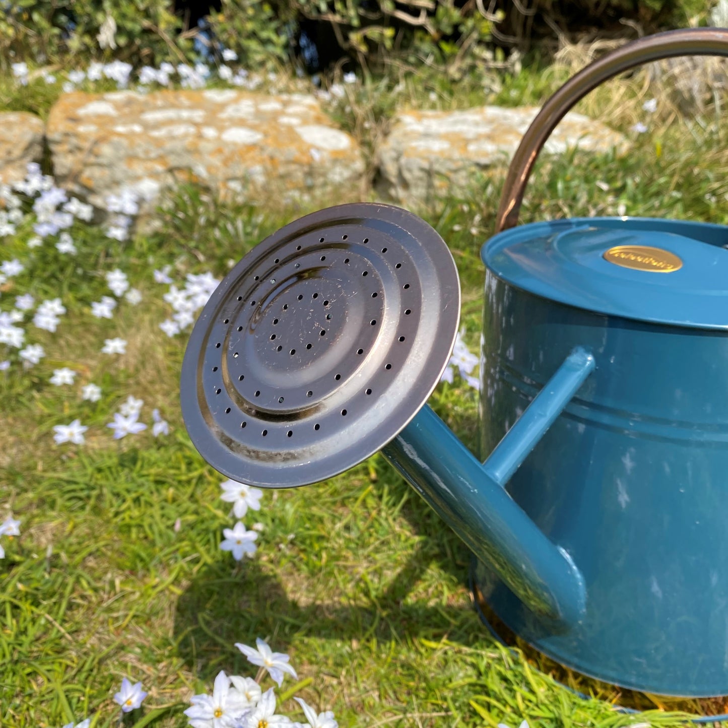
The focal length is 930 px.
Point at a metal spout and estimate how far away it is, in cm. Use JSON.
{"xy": [491, 502], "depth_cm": 47.8}
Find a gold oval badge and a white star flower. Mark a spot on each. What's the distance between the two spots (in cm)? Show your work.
Gold oval badge: at (644, 258), depth ≈ 52.3 cm
White star flower: at (268, 659), depth ≈ 51.3 cm
Gap in the image plane ≈ 30.4 cm
Depth gap = 52.3 − 51.3 = 1.0 cm
Straight-line distance = √(gap in the image plane² + depth gap²) = √(30.4² + 1.0²) = 30.4 cm
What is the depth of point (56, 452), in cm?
77.4
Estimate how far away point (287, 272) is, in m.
0.463
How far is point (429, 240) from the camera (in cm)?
43.2
